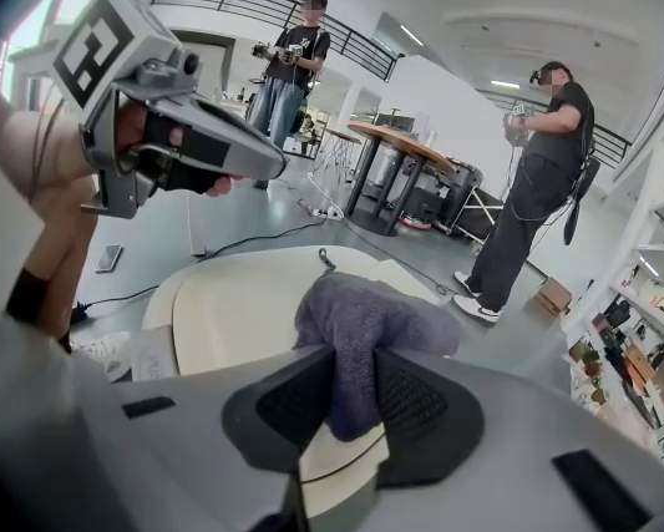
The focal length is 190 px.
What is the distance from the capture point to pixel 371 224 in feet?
5.43

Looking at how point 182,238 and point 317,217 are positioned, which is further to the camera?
point 317,217

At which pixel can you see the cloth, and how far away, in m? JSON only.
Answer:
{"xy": [369, 320], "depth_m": 0.110}

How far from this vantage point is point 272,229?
1065 mm

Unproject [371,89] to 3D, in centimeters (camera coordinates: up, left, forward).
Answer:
(482.0, -97.5, 379.6)

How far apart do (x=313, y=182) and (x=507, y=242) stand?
2203 mm

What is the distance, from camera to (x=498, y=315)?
33.86 inches

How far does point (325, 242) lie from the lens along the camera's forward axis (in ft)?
3.74

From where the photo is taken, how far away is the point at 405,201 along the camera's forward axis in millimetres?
1422

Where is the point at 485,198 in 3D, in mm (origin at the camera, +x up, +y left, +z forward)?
(821, -1890, 1793)

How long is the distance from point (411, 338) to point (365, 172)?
1.59 meters

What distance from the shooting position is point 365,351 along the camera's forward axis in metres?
0.10

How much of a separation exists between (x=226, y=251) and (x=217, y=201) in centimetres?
58.5

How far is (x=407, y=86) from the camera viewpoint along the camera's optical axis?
3.14 meters

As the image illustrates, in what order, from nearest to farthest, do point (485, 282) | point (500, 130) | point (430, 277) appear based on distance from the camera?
1. point (485, 282)
2. point (430, 277)
3. point (500, 130)

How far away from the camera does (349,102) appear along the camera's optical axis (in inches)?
156.92

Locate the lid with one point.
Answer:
[227,308]

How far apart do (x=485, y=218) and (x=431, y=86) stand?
341.2cm

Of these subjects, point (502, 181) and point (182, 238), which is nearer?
point (182, 238)
